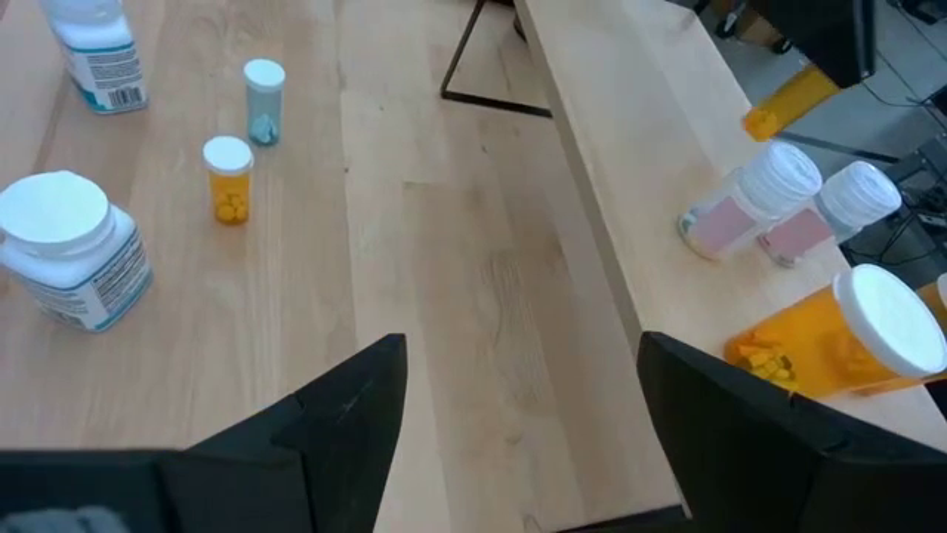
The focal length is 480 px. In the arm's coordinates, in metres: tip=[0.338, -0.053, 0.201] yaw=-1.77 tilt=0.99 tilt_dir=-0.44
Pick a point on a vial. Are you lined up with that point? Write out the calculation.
Vial: pixel (264, 74)
Where the gripper would land if it went straight down: (366, 493)
Error right in the image ≈ -0.114 m
Error up in the image ≈ 0.246 m
Image right, in the arm's axes = (cos(yaw), sin(yaw)) = (cos(-1.77), sin(-1.77)) = (-0.198, -0.980)
Image up, in the arm's axes = (-sin(yaw), cos(yaw)) = (0.980, -0.198)
Move = error right * image right + error up * image up = -0.114 * (-0.198, -0.980) + 0.246 * (0.980, -0.198) = (0.264, 0.063) m
Target = tip + move = (0.338, -0.053) + (0.264, 0.063) = (0.602, 0.010) m
Distance to move = sqrt(0.264^2 + 0.063^2) = 0.271 m
Lined up (within 0.02 m)? 0.271 >= 0.02, so no
